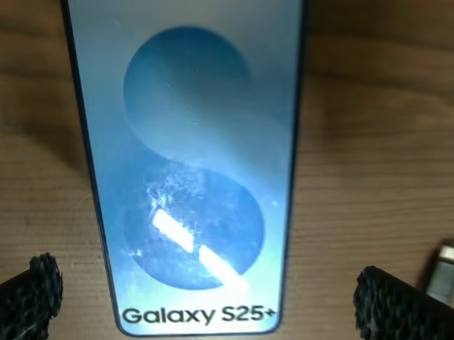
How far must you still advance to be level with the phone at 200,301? ~2.7 centimetres.
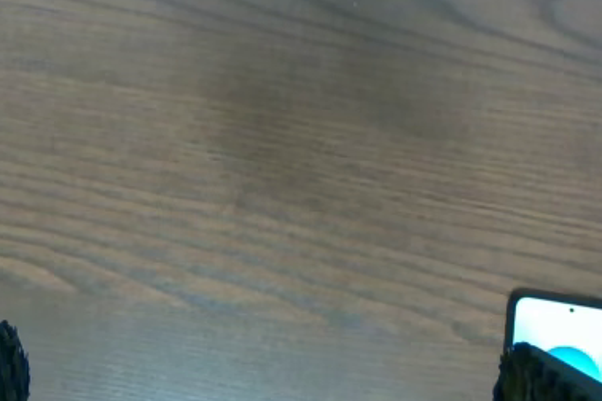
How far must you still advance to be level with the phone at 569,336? ~17.9 centimetres.
